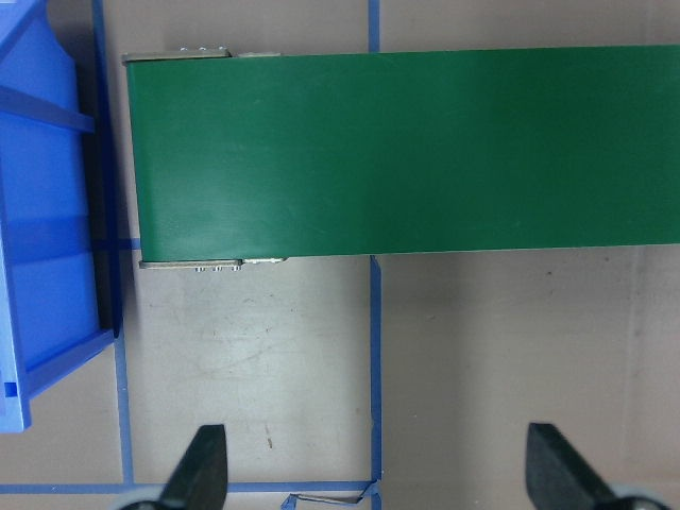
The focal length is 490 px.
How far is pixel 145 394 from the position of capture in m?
0.47

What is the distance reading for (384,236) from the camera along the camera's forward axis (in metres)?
0.38

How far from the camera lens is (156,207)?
37.7 centimetres

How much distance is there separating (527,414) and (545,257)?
0.15 metres

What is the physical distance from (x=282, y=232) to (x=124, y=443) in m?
0.27

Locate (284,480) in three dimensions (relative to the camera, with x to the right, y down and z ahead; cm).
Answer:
(-5.7, 21.6, 47.6)

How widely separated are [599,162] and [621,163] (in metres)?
0.02

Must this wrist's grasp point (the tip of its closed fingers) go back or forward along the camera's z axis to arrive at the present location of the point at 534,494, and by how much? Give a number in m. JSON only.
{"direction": "back", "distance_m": 0.021}

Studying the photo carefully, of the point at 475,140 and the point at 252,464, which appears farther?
the point at 252,464

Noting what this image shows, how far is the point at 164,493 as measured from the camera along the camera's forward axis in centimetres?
11.1

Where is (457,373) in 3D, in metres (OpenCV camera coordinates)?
(0.108, 0.110, 0.464)

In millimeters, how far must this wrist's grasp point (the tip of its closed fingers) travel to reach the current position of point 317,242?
233

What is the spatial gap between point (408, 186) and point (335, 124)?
72 millimetres

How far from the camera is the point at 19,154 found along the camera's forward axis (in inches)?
13.46

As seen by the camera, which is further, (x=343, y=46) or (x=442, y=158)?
(x=343, y=46)

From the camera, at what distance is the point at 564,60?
0.37 meters

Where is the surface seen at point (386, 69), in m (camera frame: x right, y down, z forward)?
(0.032, -0.139, 0.367)

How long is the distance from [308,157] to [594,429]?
1.223ft

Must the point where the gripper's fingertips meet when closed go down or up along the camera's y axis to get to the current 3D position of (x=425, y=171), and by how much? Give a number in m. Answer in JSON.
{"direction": "up", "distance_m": 0.123}

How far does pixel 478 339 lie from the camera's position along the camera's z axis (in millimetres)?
461

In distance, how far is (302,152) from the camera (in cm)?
37.3

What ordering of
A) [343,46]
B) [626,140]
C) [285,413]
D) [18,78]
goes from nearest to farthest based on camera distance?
[18,78] → [626,140] → [343,46] → [285,413]

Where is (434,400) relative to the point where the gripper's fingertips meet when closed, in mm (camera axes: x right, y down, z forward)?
(74, 78, 307)

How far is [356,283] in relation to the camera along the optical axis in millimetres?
454

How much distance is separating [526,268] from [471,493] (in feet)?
0.74

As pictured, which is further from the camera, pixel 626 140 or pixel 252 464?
pixel 252 464

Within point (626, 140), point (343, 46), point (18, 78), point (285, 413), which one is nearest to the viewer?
point (18, 78)
